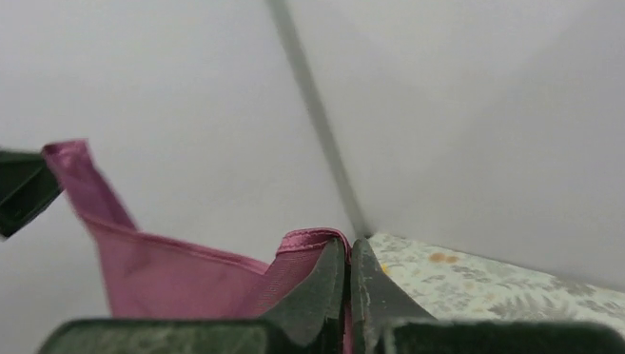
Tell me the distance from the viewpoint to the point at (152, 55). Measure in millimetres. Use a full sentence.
The camera sees the point at (152, 55) at a depth of 833 mm.
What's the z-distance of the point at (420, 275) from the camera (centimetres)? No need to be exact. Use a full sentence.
Seen from the camera, the point at (420, 275) lies at a depth of 94 cm.
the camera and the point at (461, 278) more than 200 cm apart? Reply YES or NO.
NO
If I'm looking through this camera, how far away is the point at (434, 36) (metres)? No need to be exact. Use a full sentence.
Measured from the camera, the point at (434, 36) is 0.73 m away.
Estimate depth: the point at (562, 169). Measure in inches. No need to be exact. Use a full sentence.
The estimated depth of the point at (562, 169) from the camera is 26 in.
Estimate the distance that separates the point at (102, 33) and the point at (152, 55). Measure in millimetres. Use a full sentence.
The point at (102, 33) and the point at (152, 55) sit about 89 mm from each other.
